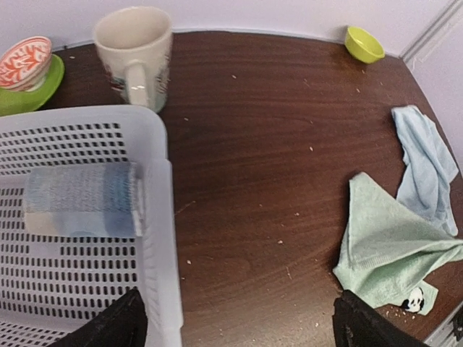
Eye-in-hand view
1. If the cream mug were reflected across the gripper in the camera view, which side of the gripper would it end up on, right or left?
Right.
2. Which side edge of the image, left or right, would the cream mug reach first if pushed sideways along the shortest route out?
Left.
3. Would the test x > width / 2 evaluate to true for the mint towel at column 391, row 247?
Yes.
